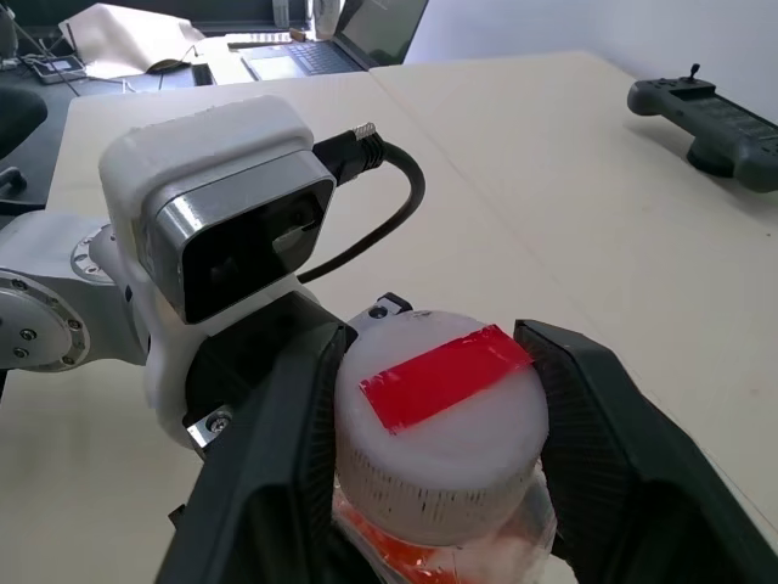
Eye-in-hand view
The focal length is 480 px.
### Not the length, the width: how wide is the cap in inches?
1.4 in

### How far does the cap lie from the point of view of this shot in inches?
3.1 in

